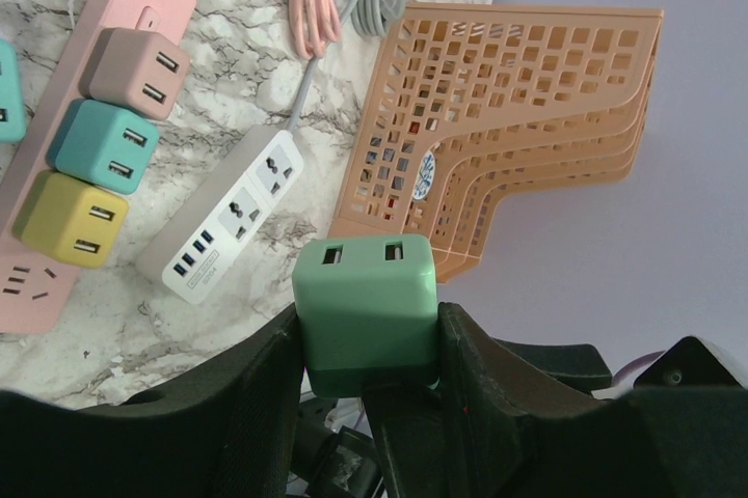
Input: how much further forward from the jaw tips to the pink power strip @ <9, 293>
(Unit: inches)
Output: Roughly 2 in ahead of the tips.
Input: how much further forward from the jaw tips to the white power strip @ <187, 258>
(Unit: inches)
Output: Roughly 5 in ahead of the tips.
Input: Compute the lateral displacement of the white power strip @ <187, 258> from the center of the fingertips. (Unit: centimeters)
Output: Something like 14 cm to the left.
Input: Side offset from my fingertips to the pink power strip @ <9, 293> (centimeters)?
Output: Something like 20 cm to the left.
